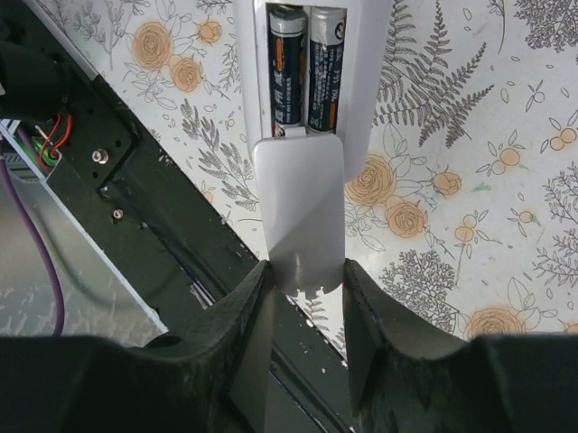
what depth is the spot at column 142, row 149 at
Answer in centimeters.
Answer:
Around 35.7 centimeters.
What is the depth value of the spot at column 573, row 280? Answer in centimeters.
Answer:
Roughly 25.5 centimeters.
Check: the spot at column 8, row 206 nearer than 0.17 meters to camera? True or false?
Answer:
False
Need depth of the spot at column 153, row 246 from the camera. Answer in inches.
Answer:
Close to 14.4 inches.
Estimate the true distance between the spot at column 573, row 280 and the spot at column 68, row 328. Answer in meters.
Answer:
Somewhere around 0.463 meters.
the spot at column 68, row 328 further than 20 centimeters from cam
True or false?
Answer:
True
